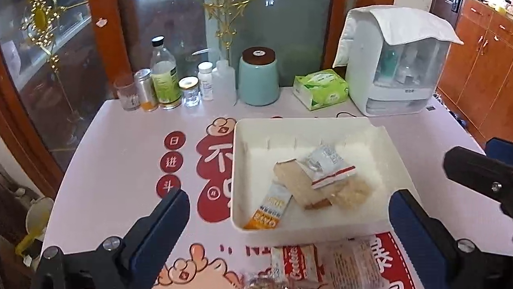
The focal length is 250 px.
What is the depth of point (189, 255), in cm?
35.1
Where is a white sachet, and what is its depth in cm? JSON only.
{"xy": [329, 164], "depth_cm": 46.3}
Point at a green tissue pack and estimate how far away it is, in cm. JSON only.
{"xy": [321, 90], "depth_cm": 64.2}
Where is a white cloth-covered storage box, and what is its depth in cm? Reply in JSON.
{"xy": [398, 62], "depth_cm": 57.8}
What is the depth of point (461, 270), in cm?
5.5
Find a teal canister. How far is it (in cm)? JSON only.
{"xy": [258, 76], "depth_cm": 60.6}
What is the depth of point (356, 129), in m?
0.54
